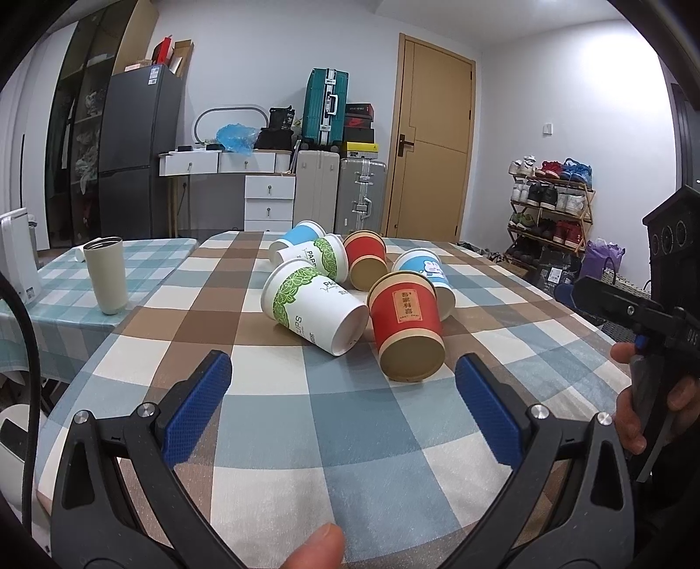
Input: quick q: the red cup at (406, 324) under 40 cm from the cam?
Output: yes
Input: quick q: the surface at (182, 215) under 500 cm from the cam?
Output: yes
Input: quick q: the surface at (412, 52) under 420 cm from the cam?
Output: yes
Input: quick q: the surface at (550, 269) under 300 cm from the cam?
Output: yes
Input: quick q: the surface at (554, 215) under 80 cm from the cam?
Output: no
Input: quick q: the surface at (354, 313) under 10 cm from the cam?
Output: no
